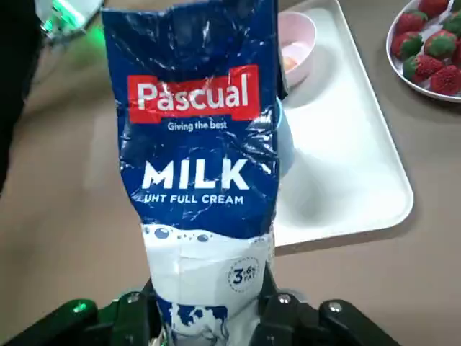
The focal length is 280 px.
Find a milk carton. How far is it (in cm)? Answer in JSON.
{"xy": [202, 143], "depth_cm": 9.7}
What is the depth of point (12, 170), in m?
0.68
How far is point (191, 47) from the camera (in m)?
0.09
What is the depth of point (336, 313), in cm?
9.6
